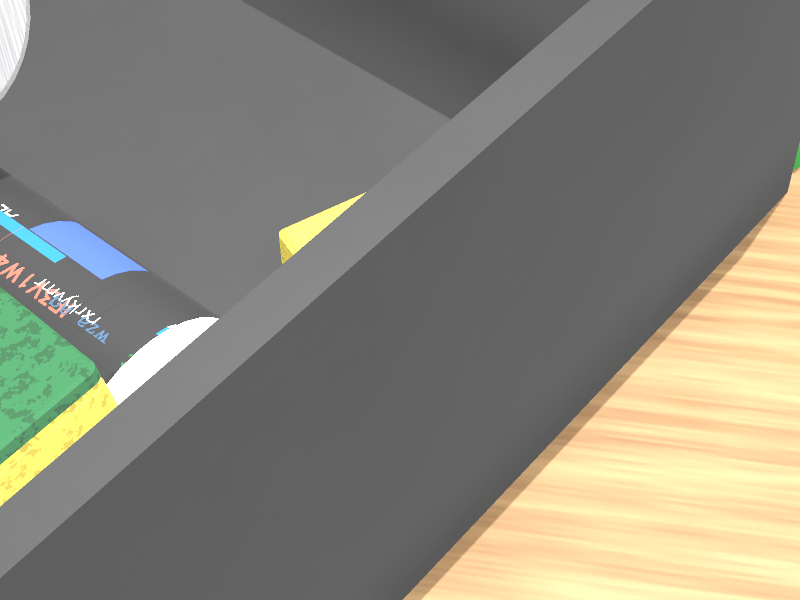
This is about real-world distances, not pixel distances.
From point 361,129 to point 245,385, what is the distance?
29.2 centimetres

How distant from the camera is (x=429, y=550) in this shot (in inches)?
20.06

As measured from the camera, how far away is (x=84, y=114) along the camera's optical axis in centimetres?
64.9

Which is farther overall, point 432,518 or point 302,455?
point 432,518

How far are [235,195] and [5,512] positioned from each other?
29.9 centimetres

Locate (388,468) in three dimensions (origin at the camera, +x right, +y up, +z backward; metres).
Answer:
(-0.003, -0.046, -0.451)

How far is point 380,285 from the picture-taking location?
15.41 inches

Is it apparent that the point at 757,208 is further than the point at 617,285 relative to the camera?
Yes

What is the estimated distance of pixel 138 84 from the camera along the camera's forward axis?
2.166ft

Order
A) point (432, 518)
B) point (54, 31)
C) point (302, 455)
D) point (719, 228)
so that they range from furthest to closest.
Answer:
point (54, 31) → point (719, 228) → point (432, 518) → point (302, 455)

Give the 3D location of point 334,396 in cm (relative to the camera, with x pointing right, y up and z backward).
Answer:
(-1.6, -2.3, -40.2)

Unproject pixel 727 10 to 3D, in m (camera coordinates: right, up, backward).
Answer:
(0.095, 0.084, -0.479)

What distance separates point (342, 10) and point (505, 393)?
251mm

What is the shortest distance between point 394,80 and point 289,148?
0.181 ft

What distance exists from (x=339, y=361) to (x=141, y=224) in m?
0.236

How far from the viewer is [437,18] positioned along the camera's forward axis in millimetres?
678

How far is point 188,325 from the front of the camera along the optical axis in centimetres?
48.7

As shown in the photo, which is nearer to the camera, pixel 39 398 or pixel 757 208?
pixel 39 398

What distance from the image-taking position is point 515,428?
1.692 ft

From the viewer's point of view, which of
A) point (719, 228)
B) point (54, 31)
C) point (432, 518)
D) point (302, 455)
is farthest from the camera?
point (54, 31)

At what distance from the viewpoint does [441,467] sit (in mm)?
482

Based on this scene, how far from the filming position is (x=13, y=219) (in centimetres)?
51.2

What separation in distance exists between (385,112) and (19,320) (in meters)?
0.240
